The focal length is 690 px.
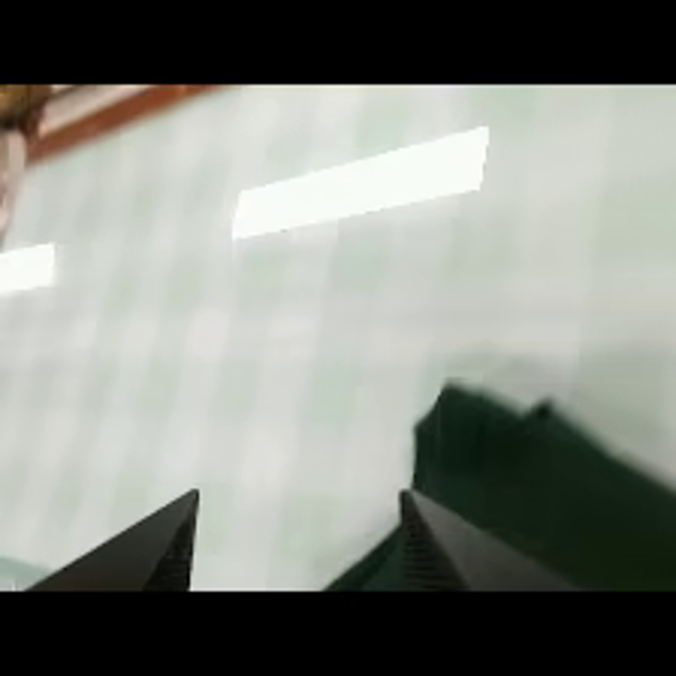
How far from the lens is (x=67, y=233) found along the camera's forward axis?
24.86 inches

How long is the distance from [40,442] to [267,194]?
0.27 metres

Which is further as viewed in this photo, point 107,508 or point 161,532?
point 107,508

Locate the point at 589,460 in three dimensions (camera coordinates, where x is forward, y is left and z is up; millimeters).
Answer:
(280, -120, -34)

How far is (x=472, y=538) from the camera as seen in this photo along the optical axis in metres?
0.16

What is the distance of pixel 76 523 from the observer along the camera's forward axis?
494mm

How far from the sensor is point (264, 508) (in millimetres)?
389

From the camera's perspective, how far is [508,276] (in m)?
0.33

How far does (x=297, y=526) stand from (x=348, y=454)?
49mm

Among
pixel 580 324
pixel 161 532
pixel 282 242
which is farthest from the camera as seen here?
pixel 282 242

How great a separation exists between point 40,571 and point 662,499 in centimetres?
41.5

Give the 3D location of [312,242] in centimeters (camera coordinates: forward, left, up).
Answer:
(42.7, -1.2, 8.2)

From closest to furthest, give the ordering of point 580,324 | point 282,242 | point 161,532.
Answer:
point 161,532, point 580,324, point 282,242

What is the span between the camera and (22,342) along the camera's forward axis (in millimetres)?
625

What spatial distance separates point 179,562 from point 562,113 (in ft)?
0.95

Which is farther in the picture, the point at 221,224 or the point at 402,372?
the point at 221,224

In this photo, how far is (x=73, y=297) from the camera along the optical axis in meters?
0.59

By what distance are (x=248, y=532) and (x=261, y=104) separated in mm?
307

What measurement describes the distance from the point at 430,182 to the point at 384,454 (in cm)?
15.3

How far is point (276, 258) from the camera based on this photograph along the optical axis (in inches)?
17.46

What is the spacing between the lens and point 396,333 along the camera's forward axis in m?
0.37

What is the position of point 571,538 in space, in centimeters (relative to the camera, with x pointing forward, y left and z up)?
(27.9, -11.2, -6.6)
